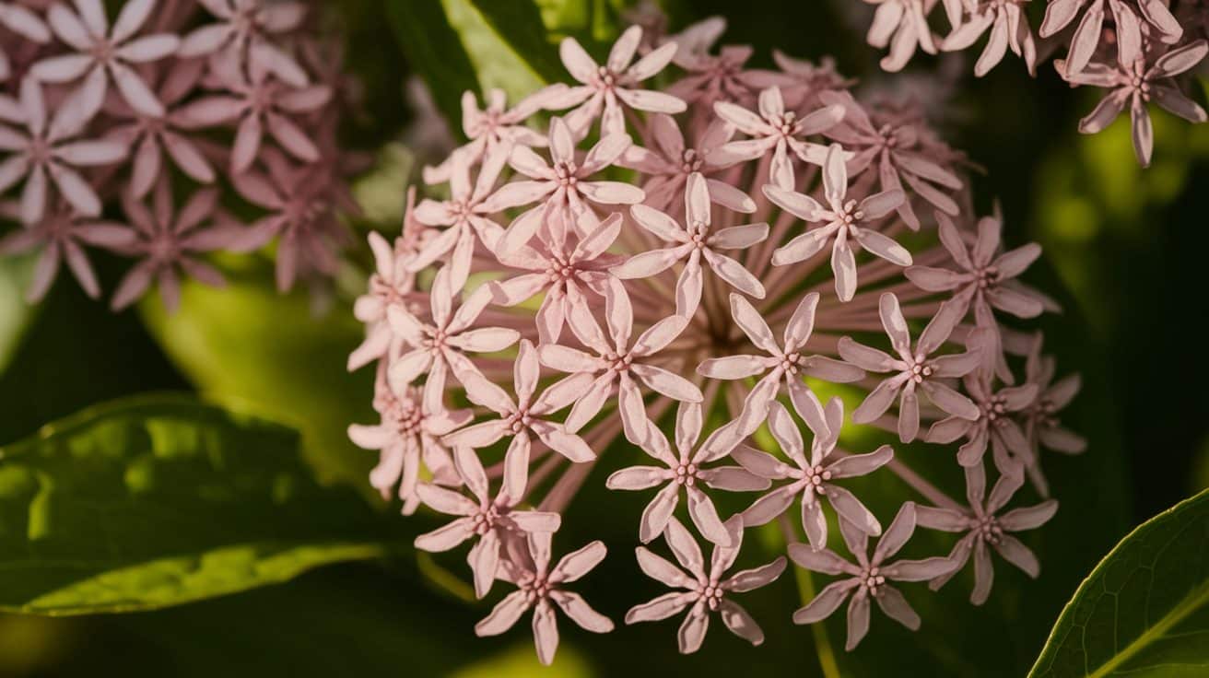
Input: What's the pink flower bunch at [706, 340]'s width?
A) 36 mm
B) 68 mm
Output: B
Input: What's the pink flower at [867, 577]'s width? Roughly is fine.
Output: 15 mm
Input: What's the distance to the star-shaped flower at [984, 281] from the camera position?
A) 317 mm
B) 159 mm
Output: B
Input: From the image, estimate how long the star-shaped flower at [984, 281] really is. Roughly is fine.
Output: 17 mm
